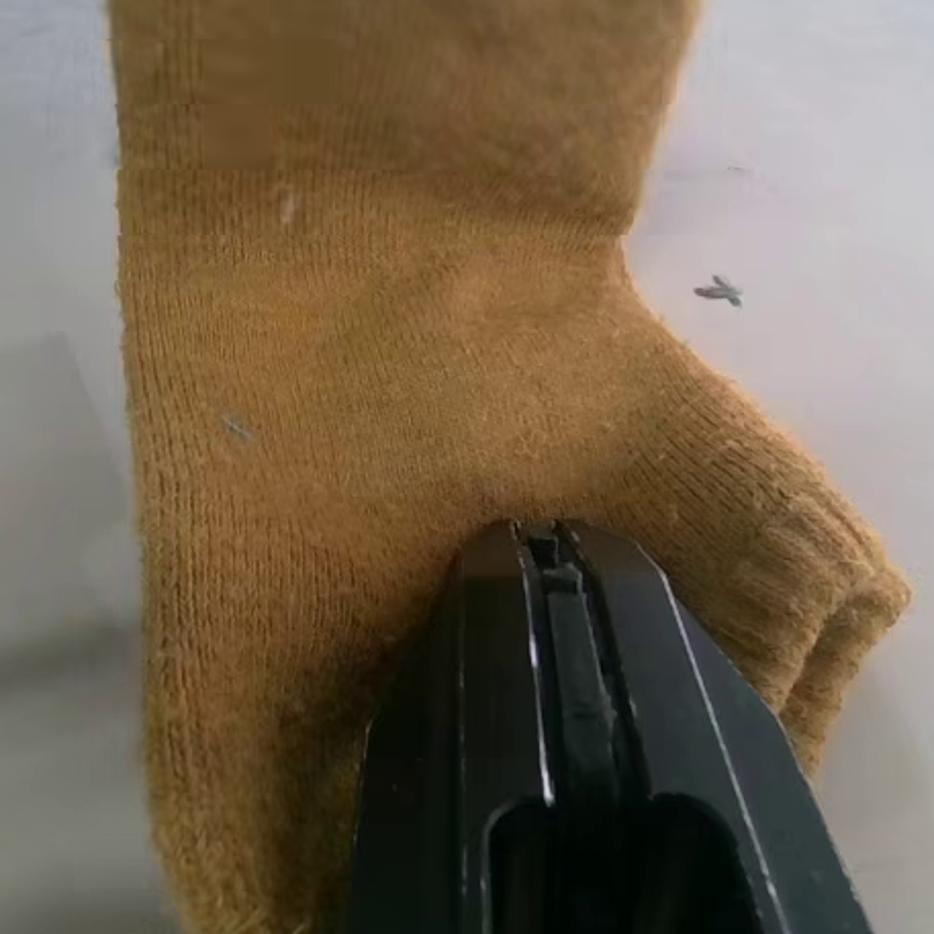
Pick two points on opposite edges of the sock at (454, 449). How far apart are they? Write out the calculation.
Real size: about 7.3 cm
Opposite edges: (138, 468), (776, 430)
Apparent size = sqrt((776 - 138)^2 + (468 - 430)^2) = 639 px
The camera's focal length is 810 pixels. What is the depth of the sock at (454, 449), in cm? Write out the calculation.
Depth = focal length * real size / apparent size = 810 * 7.3 / 639 = 9.3 cm
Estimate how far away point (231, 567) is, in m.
0.079
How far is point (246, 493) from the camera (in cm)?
8.4
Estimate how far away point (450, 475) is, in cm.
9.6
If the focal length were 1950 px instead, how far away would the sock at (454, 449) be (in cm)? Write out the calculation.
Depth = focal length * real size / apparent size = 1950 * 7.3 / 639 = 22.3 cm
